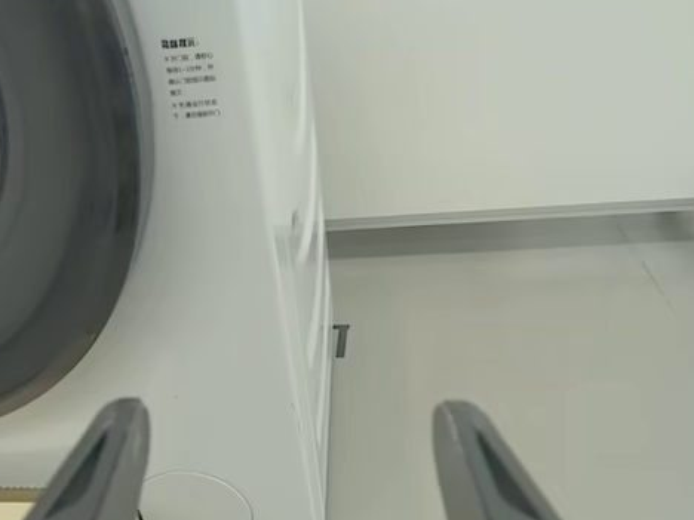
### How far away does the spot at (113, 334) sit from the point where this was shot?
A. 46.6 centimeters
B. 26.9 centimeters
A. 46.6 centimeters

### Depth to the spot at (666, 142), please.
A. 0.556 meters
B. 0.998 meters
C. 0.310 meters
B. 0.998 meters

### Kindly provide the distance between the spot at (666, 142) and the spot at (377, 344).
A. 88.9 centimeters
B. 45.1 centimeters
B. 45.1 centimeters

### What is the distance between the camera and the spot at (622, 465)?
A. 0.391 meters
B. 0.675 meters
B. 0.675 meters

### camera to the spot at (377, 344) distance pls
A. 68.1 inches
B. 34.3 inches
B. 34.3 inches

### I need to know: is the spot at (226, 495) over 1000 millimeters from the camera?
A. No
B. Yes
A. No

